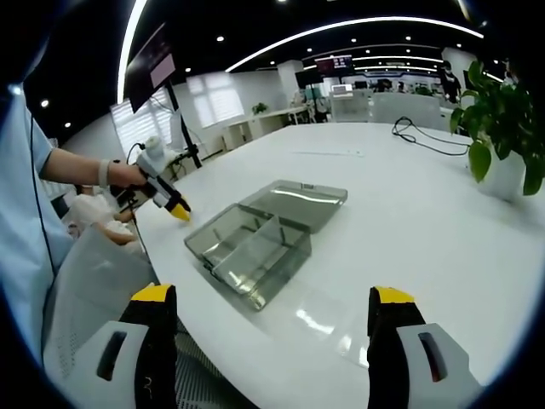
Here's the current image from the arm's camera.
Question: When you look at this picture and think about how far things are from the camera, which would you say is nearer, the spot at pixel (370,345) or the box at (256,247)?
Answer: The spot at pixel (370,345) and the box at (256,247) differ in depth, and the closer of them is the spot at pixel (370,345).

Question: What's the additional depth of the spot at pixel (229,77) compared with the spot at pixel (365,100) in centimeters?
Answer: The extra depth of the spot at pixel (229,77) over the spot at pixel (365,100) is 290 cm.

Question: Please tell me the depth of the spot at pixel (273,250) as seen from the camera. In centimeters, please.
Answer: The spot at pixel (273,250) appears at a camera distance of 26 cm.

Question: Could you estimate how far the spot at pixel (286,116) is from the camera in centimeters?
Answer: In this image, the depth of the spot at pixel (286,116) is roughly 399 cm.

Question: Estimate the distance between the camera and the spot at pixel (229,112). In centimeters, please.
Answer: From the lens, the spot at pixel (229,112) is about 475 cm away.

